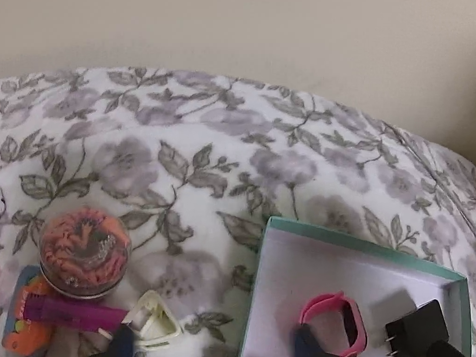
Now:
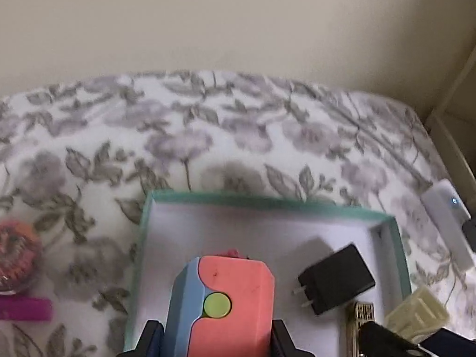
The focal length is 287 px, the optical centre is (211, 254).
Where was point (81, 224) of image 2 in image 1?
[176, 231]
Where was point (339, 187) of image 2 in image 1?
[421, 240]
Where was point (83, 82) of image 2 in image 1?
[175, 73]
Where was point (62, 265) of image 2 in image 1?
[151, 274]
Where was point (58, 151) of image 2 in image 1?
[149, 143]
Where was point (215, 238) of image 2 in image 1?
[320, 274]
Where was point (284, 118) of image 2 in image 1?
[378, 160]
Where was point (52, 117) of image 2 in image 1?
[139, 102]
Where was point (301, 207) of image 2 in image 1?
[396, 256]
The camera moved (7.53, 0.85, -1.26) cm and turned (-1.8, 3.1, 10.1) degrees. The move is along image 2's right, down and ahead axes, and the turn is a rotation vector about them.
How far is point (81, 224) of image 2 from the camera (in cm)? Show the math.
Same point in image 1: (176, 231)
Lens distortion: too large to triangulate
Depth ~ 24.3 cm
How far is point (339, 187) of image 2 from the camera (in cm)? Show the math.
Same point in image 1: (421, 240)
Lens distortion: too large to triangulate
Depth ~ 27.8 cm
